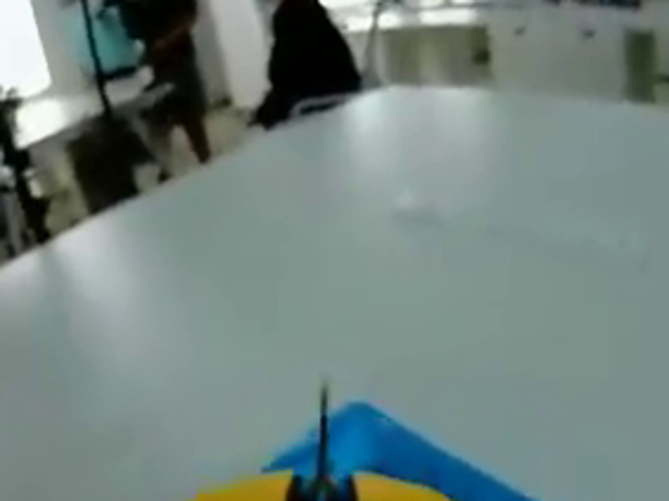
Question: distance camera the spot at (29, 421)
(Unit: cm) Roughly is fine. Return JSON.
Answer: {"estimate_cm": 36}

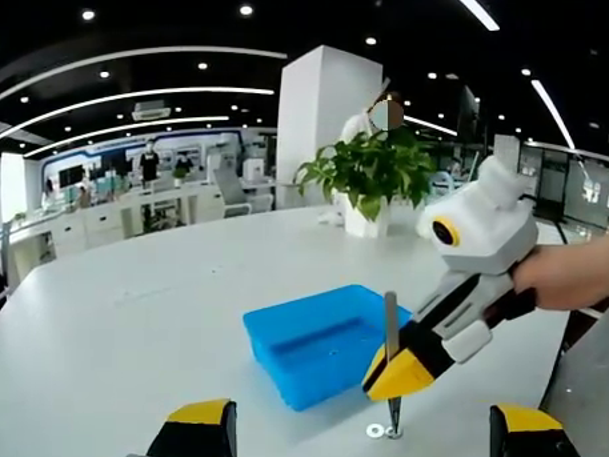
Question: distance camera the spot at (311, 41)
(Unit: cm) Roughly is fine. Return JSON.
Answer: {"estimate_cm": 300}

